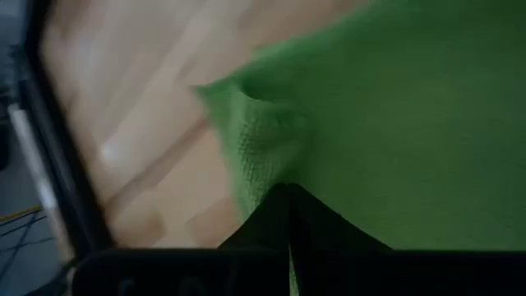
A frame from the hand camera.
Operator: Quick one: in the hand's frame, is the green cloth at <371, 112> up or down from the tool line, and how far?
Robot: 3.1 centimeters up
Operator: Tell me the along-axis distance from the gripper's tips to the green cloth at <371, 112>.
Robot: 2.0 centimeters
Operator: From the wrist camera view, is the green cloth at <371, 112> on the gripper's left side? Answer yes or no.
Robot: no
